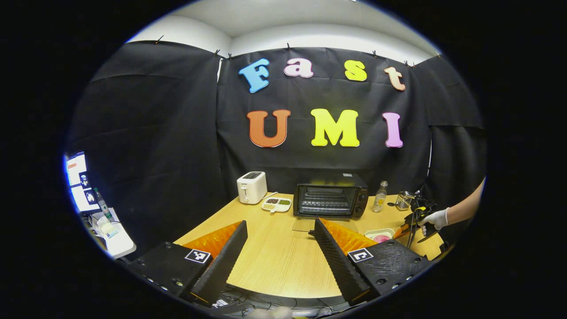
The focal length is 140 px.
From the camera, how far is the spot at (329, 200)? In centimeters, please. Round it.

66 cm.

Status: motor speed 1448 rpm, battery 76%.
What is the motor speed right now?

The motor speed is 1448 rpm.

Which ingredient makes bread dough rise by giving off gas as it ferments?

Yeast

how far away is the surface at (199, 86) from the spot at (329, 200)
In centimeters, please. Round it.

113 cm.

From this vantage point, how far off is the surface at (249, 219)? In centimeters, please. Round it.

58 cm.

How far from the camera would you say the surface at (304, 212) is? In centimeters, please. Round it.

61 cm.

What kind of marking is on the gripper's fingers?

They have square black and white markers on them.

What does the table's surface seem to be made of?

Light-coloured wood

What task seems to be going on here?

Handling items on a table with a gripper

